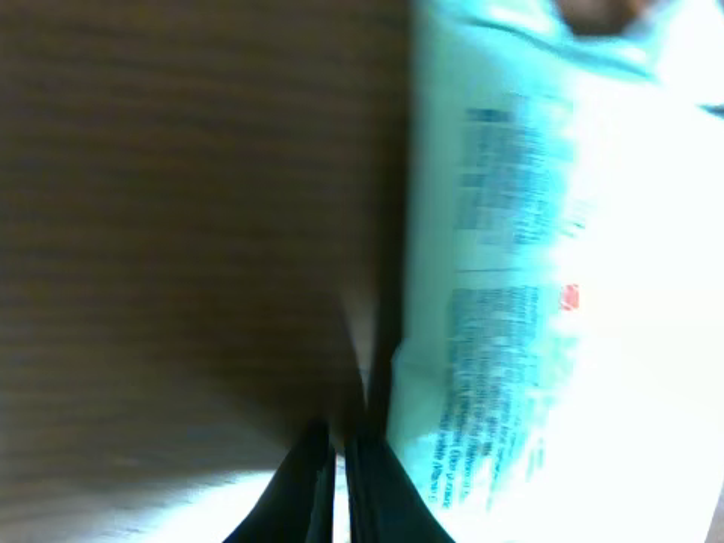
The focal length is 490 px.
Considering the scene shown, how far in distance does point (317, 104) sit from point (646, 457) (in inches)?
4.33

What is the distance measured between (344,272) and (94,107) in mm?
49

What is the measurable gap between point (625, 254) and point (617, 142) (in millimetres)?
22

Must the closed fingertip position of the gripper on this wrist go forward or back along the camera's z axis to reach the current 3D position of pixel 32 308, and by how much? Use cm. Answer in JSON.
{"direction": "back", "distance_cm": 2.0}

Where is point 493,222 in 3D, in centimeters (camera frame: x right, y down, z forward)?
(2.3, -0.9, 8.8)

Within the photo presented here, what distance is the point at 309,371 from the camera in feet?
0.304

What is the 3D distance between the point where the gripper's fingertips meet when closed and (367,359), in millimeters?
18

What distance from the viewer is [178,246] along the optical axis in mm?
80

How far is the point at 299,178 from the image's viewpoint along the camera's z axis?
84 millimetres

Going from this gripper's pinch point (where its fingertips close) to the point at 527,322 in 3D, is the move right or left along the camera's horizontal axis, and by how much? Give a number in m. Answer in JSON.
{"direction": "right", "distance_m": 0.037}

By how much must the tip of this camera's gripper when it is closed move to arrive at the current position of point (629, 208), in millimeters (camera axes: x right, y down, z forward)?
(59, -46, 4)

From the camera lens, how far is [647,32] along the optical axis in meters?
0.097

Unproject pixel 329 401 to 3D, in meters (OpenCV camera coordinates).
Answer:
(-0.006, 0.025, 0.095)

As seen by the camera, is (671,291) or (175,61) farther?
(671,291)

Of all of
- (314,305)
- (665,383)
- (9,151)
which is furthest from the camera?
(665,383)

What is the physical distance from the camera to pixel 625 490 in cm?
12.0

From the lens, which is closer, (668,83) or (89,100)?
(89,100)

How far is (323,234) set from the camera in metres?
0.087

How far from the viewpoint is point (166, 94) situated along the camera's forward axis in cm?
7.4

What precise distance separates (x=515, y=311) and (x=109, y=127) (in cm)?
7.5

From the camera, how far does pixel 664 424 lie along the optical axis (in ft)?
0.387

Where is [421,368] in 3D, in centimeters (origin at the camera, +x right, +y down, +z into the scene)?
(1.1, 1.8, 9.2)

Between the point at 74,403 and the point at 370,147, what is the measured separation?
6.7cm

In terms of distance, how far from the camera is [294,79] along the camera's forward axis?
8.0 centimetres

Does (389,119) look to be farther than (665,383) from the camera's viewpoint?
No

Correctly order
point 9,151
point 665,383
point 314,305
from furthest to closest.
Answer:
point 665,383, point 314,305, point 9,151

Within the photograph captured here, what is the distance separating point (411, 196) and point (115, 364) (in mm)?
60
